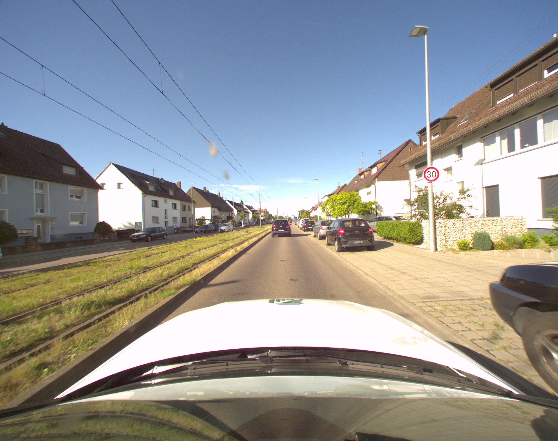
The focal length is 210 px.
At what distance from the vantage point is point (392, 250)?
343 inches

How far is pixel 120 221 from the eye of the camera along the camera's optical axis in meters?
33.1

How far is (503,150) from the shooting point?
456 inches

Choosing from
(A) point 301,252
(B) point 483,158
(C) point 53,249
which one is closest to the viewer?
(A) point 301,252

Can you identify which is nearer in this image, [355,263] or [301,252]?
[355,263]

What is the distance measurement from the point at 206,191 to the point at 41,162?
53.2 meters

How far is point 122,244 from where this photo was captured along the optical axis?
17.6 m

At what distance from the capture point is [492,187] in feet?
39.4

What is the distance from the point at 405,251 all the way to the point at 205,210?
60976 mm

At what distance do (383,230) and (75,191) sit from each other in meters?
31.1

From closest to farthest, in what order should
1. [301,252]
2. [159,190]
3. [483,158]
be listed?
[301,252], [483,158], [159,190]

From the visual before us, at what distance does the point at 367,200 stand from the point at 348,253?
24.2 meters

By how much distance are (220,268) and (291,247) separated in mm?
5238

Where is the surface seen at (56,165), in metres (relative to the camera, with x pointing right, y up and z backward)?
(-23.99, 5.66, -22.10)

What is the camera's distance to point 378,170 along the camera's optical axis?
28.6m

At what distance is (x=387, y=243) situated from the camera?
11.0 meters

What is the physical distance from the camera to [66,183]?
2152cm

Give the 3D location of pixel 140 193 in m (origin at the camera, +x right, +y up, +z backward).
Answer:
(-22.55, 4.03, -32.96)

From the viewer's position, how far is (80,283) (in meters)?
5.20

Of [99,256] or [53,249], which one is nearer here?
[99,256]

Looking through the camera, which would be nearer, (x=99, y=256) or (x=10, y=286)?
(x=10, y=286)

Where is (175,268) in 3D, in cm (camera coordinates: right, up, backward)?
(-335, -153, -651)

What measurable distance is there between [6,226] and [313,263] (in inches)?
843
